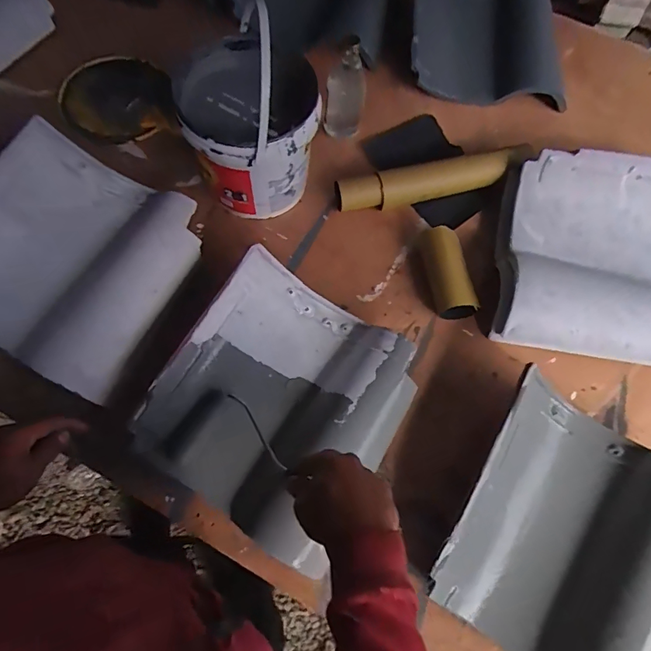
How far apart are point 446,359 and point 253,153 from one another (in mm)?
402

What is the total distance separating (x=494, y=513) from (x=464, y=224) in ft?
1.460

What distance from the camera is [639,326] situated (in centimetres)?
60.9

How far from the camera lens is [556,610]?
52.7 centimetres

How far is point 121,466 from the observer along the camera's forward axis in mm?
585

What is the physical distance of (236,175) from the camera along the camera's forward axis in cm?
60.2

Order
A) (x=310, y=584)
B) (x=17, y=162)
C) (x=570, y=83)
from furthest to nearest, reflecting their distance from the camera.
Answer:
1. (x=570, y=83)
2. (x=17, y=162)
3. (x=310, y=584)

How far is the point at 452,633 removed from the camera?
53.8cm

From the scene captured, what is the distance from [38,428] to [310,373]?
1.125ft

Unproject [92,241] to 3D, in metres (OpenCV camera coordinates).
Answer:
(-0.363, -0.131, 0.674)

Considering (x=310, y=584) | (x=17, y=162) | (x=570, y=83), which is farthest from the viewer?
(x=570, y=83)

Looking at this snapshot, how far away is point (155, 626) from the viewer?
0.339 metres

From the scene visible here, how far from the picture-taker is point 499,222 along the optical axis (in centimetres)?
71.8

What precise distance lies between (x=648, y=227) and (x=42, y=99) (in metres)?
1.044

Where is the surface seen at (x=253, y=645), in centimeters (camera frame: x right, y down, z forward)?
(-8.1, 36.3, 48.9)

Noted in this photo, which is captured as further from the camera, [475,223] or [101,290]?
[475,223]

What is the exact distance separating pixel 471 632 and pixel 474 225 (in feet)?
1.915

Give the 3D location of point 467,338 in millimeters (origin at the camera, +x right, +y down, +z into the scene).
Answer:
(220, 20, 670)

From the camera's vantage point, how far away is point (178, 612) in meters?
0.399

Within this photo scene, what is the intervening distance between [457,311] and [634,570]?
1.268ft

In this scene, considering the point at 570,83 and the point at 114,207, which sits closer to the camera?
the point at 114,207

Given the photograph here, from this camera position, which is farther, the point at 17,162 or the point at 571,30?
the point at 571,30

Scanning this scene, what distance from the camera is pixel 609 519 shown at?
55.7 cm
